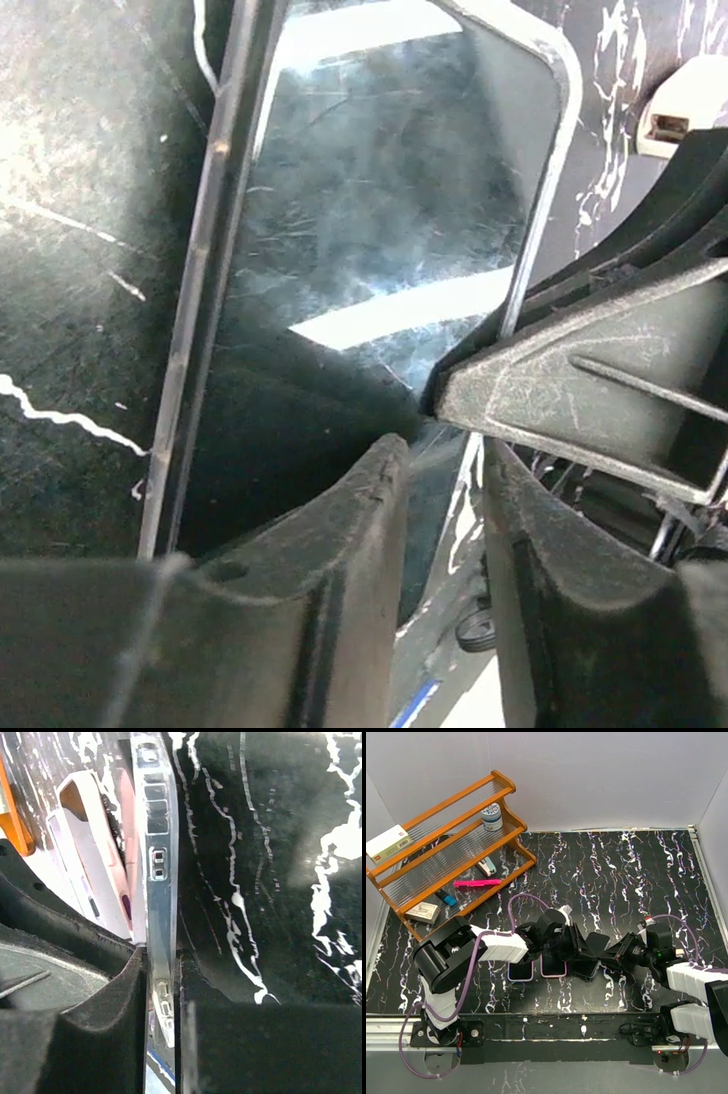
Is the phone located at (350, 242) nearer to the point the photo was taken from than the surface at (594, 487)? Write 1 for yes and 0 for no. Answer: 1
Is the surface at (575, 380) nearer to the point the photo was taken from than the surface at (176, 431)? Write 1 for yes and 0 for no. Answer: 0
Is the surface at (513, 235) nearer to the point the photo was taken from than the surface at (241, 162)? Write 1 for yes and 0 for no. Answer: 0
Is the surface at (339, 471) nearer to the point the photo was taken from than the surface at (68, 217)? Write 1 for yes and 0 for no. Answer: 0
